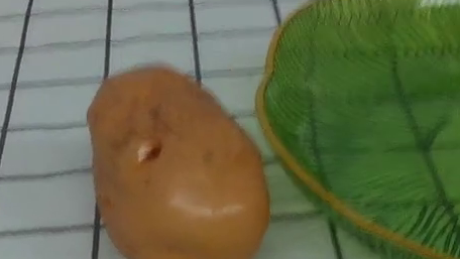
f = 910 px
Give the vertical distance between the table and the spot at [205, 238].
about 3.8 cm

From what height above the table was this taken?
about 23.6 cm

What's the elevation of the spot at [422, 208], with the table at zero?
about 0.0 cm

